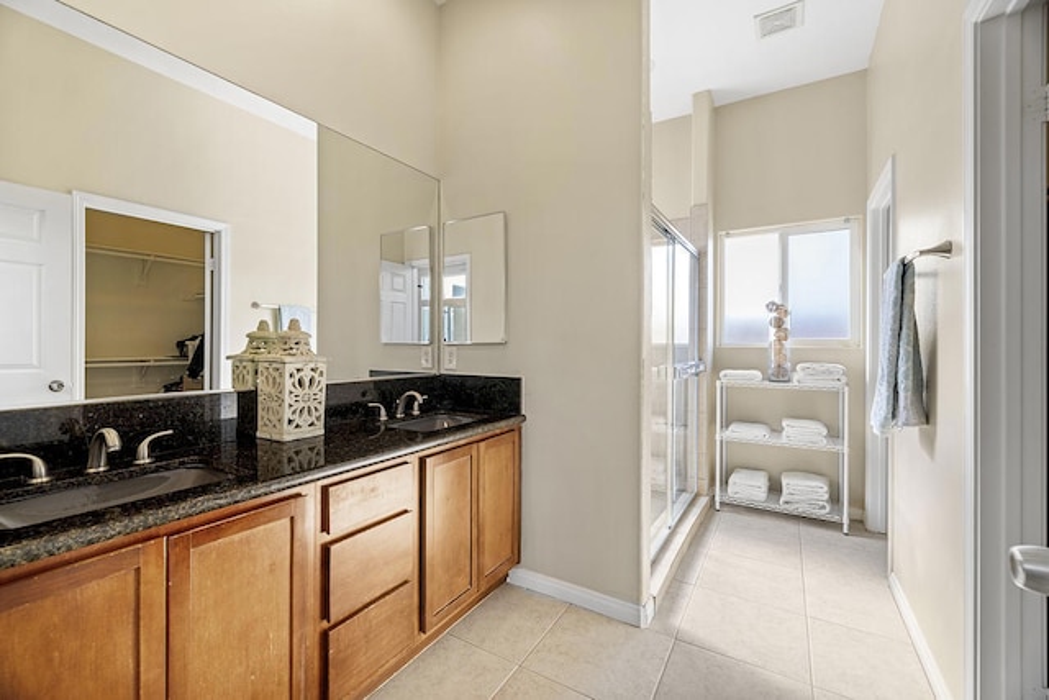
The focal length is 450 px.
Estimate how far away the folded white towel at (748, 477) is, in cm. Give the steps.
Edge pixels: (728, 477), (769, 478)
True size: about 29.8 cm
Apparent size = sqrt((769 - 728)^2 + (478 - 477)^2) = 41 px
Distance = focal length * true size / apparent size = 450 * 29.8 / 41 = 327.1 cm
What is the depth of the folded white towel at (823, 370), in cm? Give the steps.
Edge pixels: (795, 368), (846, 370)
True size: about 34.5 cm
Apparent size = sqrt((846 - 795)^2 + (370 - 368)^2) = 51 px
Distance = focal length * true size / apparent size = 450 * 34.5 / 51 = 304.4 cm
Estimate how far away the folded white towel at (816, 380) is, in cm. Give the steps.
Edge pixels: (792, 379), (846, 382)
True size: about 36.7 cm
Apparent size = sqrt((846 - 792)^2 + (382 - 379)^2) = 54 px
Distance = focal length * true size / apparent size = 450 * 36.7 / 54 = 305.8 cm
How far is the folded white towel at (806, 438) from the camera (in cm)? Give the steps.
Edge pixels: (782, 437), (827, 441)
True size: about 30.8 cm
Apparent size = sqrt((827 - 782)^2 + (441 - 437)^2) = 45 px
Distance = focal length * true size / apparent size = 450 * 30.8 / 45 = 308.0 cm
